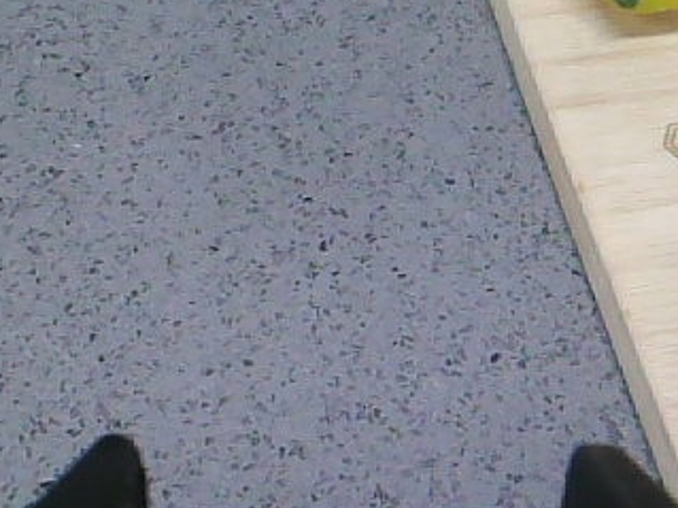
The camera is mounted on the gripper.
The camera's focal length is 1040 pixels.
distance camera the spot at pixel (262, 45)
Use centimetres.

~35.3 centimeters.

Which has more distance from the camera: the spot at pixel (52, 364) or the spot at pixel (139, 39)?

The spot at pixel (139, 39).

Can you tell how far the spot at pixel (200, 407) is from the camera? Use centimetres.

~28.5 centimeters.

